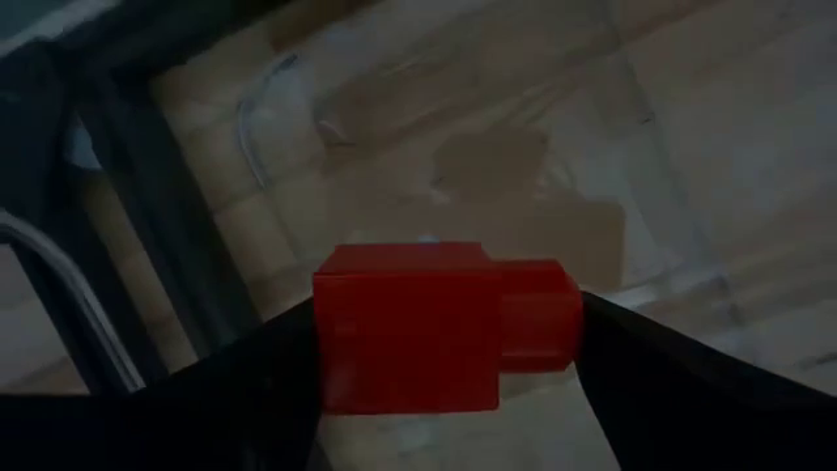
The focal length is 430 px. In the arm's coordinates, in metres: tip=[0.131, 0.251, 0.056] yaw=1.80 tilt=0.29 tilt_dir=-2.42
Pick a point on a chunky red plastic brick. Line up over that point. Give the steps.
Chunky red plastic brick: pixel (445, 327)
Going straight down, the gripper lands at: (461, 313)
Error right in the picture ~ -0.002 m
Error up in the picture ~ 0.005 m (as if seen from straight overhead; perspective puts the point's pixel below the landing spot)
Picture right, in the arm's axes = (cos(yaw), sin(yaw)) = (cos(1.80), sin(1.80)) = (-0.227, 0.974)
Picture up, in the arm's axes = (-sin(yaw), cos(yaw)) = (-0.974, -0.227)
Move = error right * picture right + error up * picture up = -0.002 * (-0.227, 0.974) + 0.005 * (-0.974, -0.227) = (-0.004, -0.003) m
Goal = tip + move = (0.131, 0.251) + (-0.004, -0.003) = (0.127, 0.248) m
Length of the move = sqrt((-0.004)**2 + (-0.003)**2) = 0.005 m
Lined up before the move (within 0.02 m)? 0.005 < 0.02, so yes
